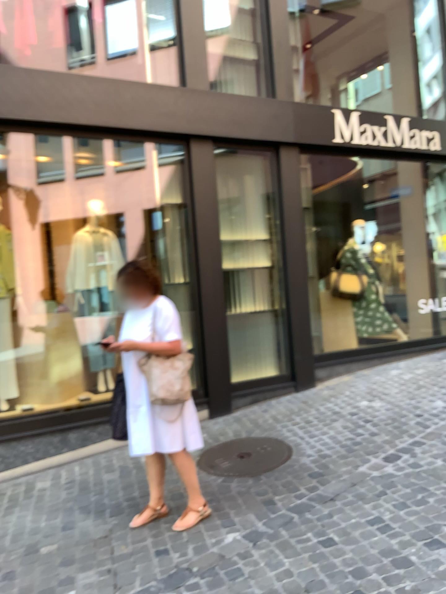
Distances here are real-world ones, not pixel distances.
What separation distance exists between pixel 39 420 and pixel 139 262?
6.42 feet

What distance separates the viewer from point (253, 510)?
303 cm

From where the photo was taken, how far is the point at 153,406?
2.90 m

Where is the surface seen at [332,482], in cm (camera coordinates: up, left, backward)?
(-120, -69, -323)

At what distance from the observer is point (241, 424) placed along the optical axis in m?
4.60

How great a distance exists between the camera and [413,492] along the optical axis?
2908 mm

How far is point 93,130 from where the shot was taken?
4.53 metres

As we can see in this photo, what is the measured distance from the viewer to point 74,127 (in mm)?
4430

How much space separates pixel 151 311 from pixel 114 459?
1767 mm

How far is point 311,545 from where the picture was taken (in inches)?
101

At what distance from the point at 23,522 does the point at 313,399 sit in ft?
9.25

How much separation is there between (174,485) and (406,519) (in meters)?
1.53

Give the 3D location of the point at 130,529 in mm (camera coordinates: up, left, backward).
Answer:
(-1389, 557, -2986)

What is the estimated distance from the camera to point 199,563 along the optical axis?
8.48 ft

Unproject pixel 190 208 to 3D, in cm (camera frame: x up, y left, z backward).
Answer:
(86, 33, -499)

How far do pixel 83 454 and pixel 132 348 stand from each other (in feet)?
6.05

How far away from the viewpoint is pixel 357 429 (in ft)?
13.4
